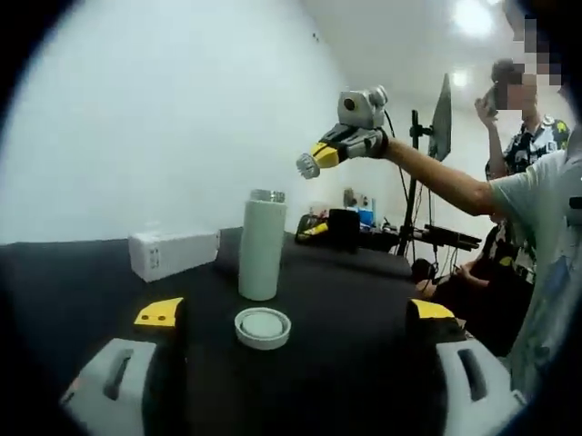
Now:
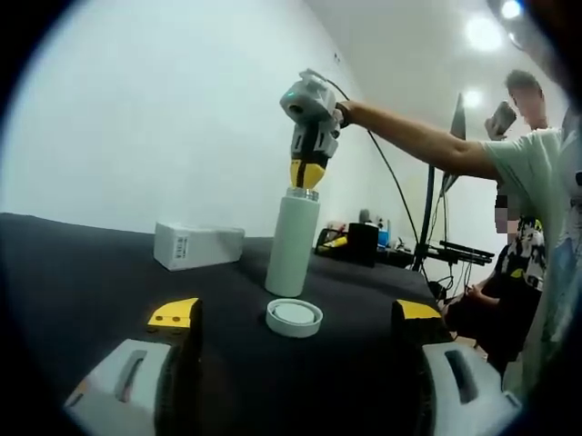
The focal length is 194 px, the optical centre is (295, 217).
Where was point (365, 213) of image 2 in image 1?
[349, 193]
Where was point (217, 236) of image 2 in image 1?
[189, 241]
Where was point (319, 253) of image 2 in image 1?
[299, 242]
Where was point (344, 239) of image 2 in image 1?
[324, 225]
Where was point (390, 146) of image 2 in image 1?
hidden
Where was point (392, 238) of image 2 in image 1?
[377, 217]
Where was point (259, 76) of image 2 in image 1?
[231, 62]
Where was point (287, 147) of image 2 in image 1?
[263, 132]
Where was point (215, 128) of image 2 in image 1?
[186, 121]
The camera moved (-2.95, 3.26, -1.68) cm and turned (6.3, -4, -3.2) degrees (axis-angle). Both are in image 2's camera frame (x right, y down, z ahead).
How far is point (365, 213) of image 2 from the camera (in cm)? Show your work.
Same point in image 1: (349, 193)
Lens distortion: small
Without the rotation = (349, 193) rotated by (-6.3, 4, 3.2) degrees = (364, 218)
Parallax in y = 218 - 213 = 5 px, too small to triangulate
Estimated depth ≈ 224.3 cm
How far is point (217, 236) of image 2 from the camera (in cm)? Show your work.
Same point in image 1: (189, 241)
Lens distortion: too large to triangulate
Estimated depth ≈ 34.3 cm
